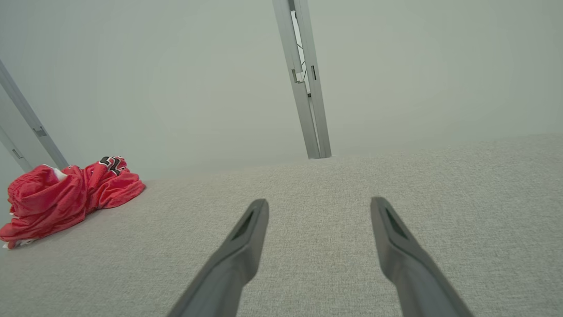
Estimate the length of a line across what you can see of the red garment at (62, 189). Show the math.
Physical size ~ 10.0 cm
Edge pixels: (53, 168), (77, 223)
Size in pixels = sqrt((77 - 53)**2 + (223 - 168)**2) = 60 px
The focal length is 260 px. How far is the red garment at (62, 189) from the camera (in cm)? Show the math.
Distance from the camera = focal length * physical size / size in pixels = 260 * 10.0 / 60 = 43.3 cm
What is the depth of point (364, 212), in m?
0.301
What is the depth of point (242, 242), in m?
0.084
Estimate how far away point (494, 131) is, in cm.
67.5
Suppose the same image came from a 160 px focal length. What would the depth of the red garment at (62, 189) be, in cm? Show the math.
Distance from the camera = focal length * physical size / size in pixels = 160 * 10.0 / 60 = 26.7 cm
